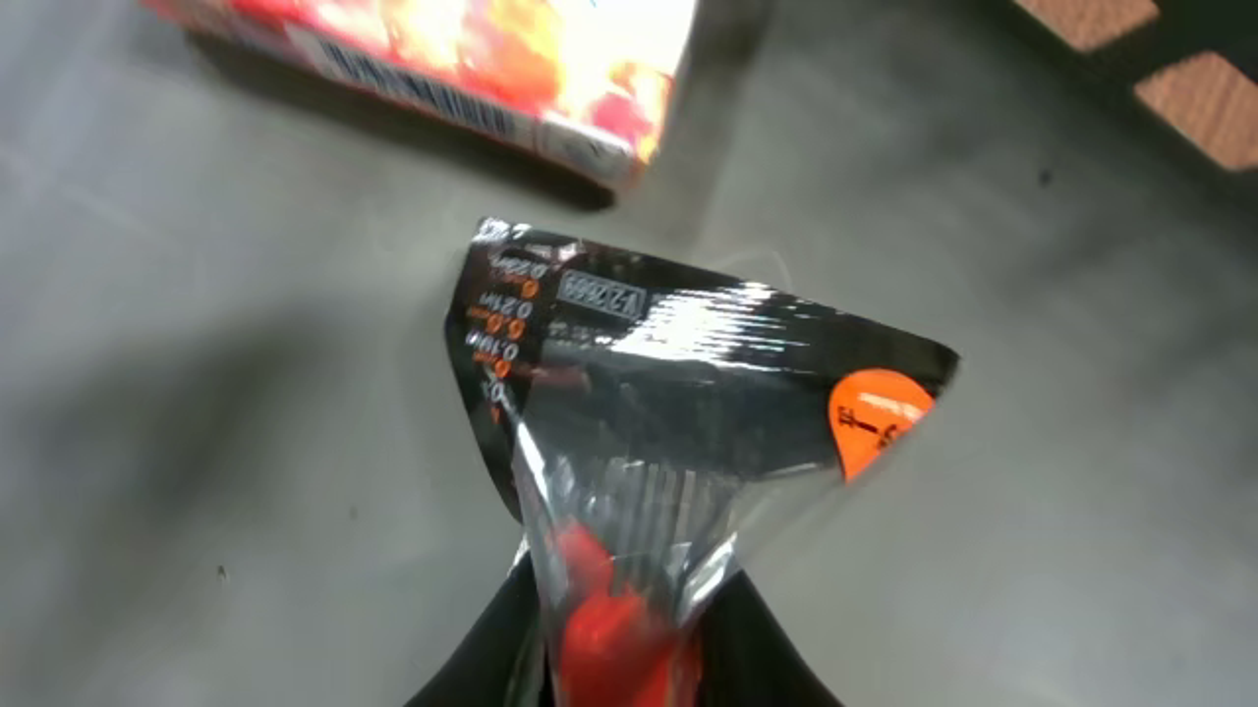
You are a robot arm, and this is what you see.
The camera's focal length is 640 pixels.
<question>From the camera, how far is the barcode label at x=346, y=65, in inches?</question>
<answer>About 3.3 inches from the camera.</answer>
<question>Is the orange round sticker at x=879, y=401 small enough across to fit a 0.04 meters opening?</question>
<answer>yes</answer>
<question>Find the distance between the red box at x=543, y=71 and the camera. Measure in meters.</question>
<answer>Around 0.078 meters.</answer>
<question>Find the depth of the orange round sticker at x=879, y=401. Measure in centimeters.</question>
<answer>Its depth is about 11.8 centimeters.</answer>
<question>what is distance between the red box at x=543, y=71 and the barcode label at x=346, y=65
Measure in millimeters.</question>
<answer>I'd say 28 millimeters.</answer>
